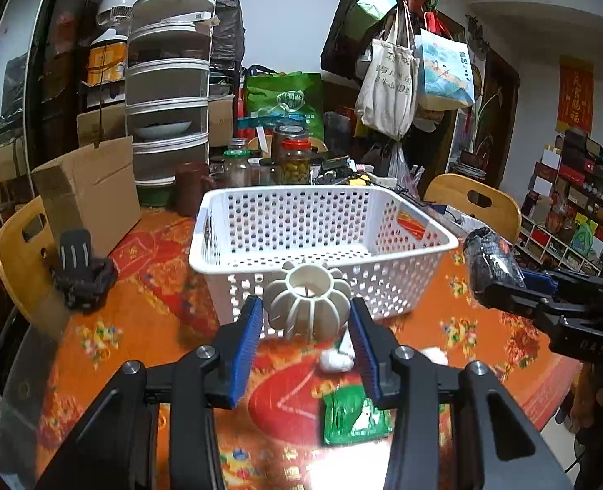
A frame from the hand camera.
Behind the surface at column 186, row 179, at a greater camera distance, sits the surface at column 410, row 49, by 0.189m.
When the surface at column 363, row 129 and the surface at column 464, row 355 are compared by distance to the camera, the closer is the surface at column 464, row 355.
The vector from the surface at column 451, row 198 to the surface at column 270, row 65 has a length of 1.185m.
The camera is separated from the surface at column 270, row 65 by 1.191m.
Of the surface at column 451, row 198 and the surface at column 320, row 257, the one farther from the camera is the surface at column 451, row 198.
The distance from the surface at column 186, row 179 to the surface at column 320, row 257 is 0.345m.
